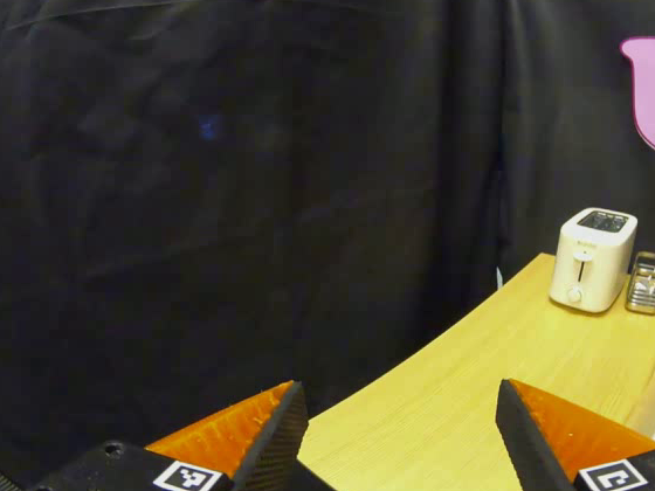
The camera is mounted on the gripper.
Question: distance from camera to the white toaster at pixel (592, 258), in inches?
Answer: 19.7 inches

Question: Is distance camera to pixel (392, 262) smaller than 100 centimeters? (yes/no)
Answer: Yes

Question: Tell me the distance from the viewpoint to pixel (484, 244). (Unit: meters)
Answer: 0.882 meters

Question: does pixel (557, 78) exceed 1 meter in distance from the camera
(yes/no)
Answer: No

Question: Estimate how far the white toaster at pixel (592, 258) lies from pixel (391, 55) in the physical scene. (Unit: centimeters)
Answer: 53.2 centimeters

